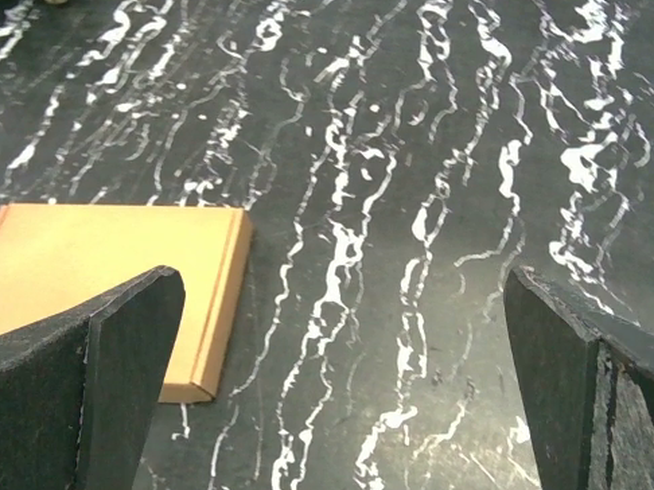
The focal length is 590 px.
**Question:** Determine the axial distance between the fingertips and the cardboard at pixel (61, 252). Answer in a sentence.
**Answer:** The remaining forward travel before the fingers are even with the cardboard at pixel (61, 252) is 172 millimeters.

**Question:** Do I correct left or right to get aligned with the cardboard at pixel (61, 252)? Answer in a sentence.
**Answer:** Horizontally, the cardboard at pixel (61, 252) is offset from the gripper to the left.

